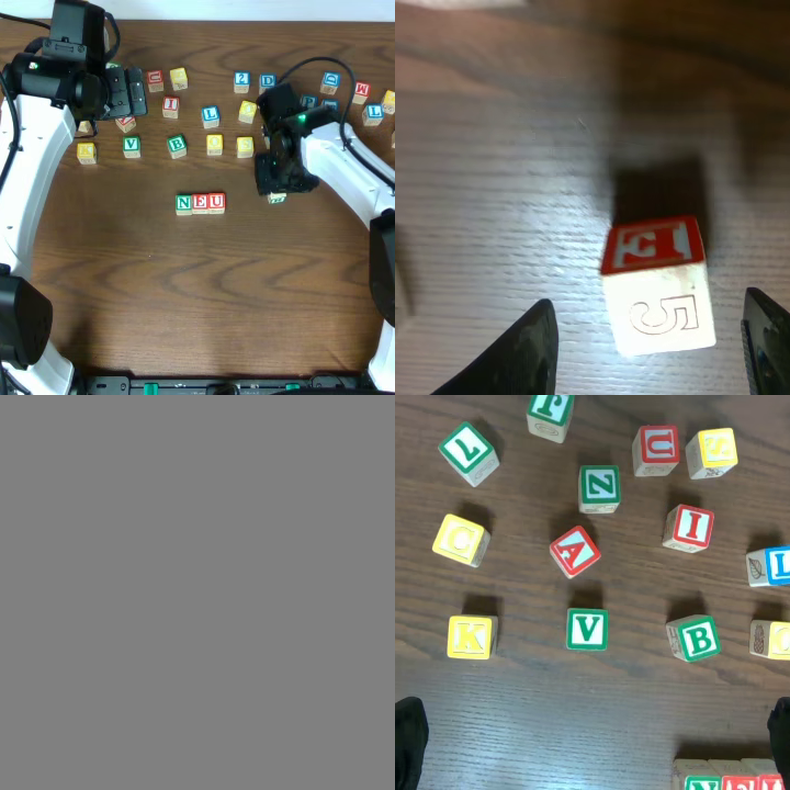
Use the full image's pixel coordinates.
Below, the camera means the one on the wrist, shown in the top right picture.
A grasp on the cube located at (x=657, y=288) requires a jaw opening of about 28 mm.
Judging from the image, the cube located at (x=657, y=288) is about 41 mm long.
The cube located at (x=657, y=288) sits 97 mm from the camera.
